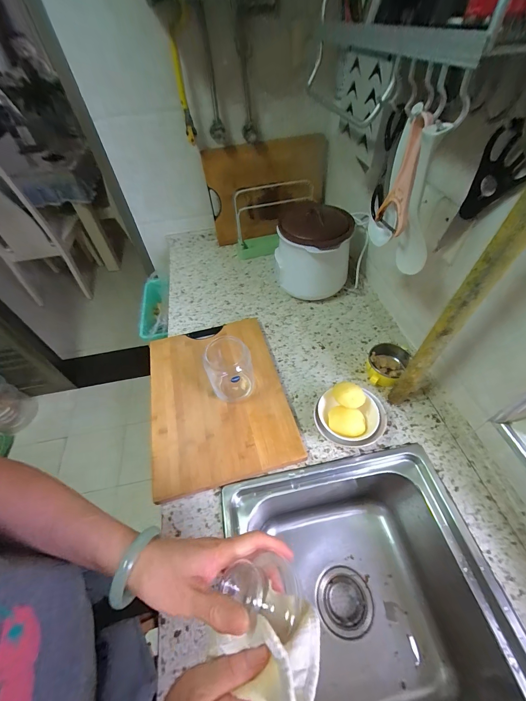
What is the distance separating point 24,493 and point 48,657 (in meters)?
0.14

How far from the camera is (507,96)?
1.189ft

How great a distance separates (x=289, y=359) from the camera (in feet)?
2.33

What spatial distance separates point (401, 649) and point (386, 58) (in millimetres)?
987

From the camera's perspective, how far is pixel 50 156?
5.998 ft

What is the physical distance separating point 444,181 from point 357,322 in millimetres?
362

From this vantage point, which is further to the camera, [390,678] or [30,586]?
[390,678]

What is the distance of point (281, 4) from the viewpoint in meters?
0.66

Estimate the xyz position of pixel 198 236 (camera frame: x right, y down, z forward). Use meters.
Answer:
(-0.240, -0.427, 1.051)

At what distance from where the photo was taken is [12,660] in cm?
18.8

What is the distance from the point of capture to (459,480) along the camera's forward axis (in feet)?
1.70

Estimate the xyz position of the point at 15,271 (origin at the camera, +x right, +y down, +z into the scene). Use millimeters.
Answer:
(-1774, -565, 2016)

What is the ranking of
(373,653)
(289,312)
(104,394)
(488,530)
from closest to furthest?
(488,530), (373,653), (289,312), (104,394)

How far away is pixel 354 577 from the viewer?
0.60m

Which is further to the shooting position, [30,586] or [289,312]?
[289,312]

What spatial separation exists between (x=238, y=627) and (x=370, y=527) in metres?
0.53

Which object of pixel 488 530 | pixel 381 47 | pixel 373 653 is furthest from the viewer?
pixel 373 653

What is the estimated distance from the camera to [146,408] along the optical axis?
1514 millimetres

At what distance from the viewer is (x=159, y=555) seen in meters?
0.26

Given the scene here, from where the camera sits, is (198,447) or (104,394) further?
(104,394)

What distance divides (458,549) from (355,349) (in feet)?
1.39

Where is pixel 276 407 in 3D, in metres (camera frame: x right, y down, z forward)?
(0.029, 0.123, 0.607)

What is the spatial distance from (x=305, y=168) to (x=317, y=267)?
1.417ft
